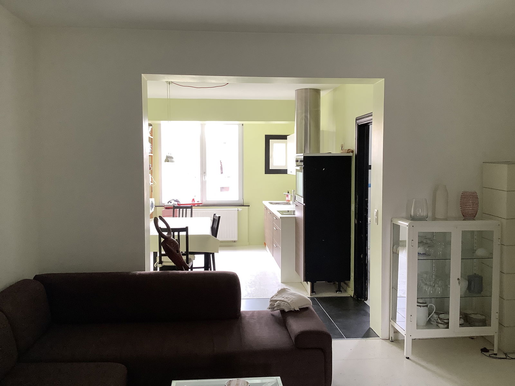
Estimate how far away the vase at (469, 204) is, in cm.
401.2
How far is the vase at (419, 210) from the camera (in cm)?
399.5
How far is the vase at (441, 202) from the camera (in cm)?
402.2
